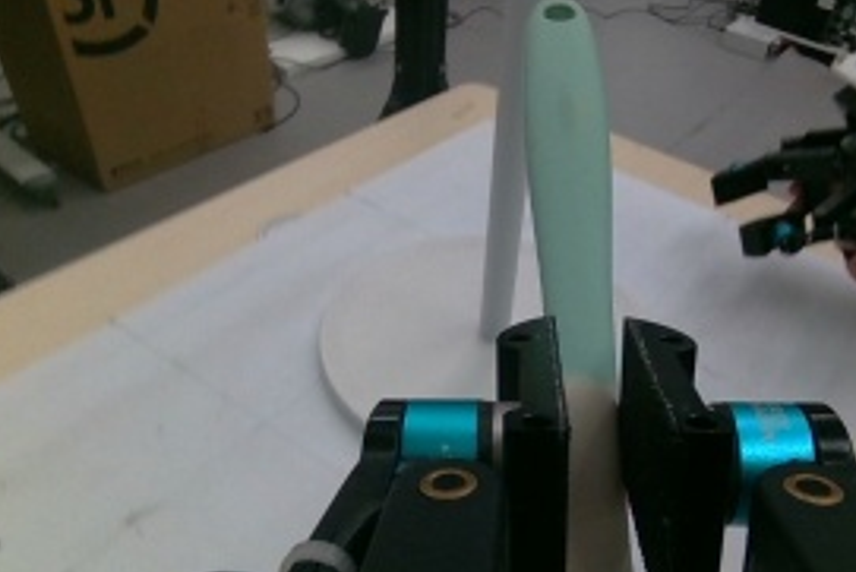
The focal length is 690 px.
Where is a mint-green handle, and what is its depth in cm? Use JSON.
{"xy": [566, 153], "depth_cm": 12.7}
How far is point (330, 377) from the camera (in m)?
0.385
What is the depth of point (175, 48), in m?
1.575
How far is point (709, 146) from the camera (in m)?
2.158
